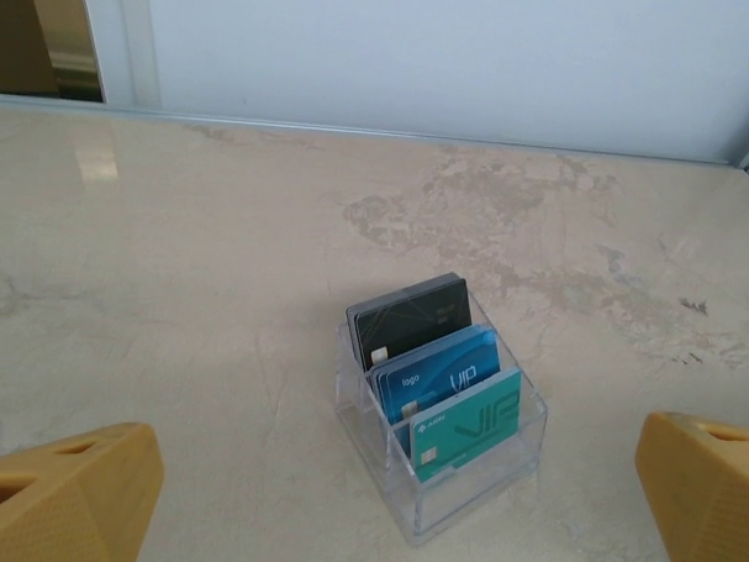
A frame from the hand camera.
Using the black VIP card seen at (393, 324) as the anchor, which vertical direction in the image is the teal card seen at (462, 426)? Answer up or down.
down
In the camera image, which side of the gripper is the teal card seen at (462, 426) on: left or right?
right
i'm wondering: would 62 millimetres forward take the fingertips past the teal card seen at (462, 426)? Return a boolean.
false
